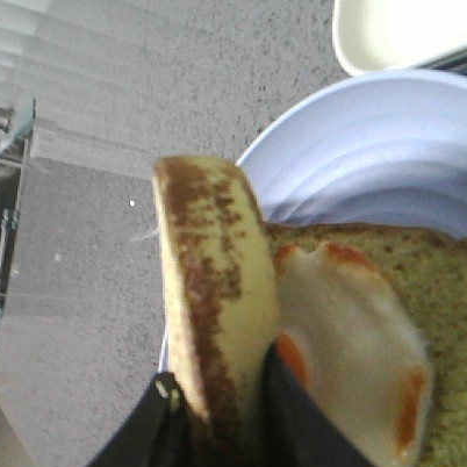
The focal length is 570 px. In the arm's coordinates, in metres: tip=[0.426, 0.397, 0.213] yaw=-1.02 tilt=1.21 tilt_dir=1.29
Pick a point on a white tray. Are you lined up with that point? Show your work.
White tray: pixel (382, 28)
Where the gripper would land if lowered vertically: (428, 425)
Gap right in the image ≈ -0.012 m
Gap up in the image ≈ 0.147 m
Image right, in the arm's axes = (cos(yaw), sin(yaw)) = (cos(-1.02), sin(-1.02)) = (0.523, -0.852)
Image up, in the arm's axes = (-sin(yaw), cos(yaw)) = (0.852, 0.523)
Move = gap right * image right + gap up * image up = -0.012 * (0.523, -0.852) + 0.147 * (0.852, 0.523) = (0.119, 0.087) m
Target = tip + move = (0.426, 0.397) + (0.119, 0.087) = (0.545, 0.484) m
Length of the move = sqrt(0.119^2 + 0.087^2) = 0.147 m
Lined up (within 0.02 m)? 0.147 >= 0.02, so no
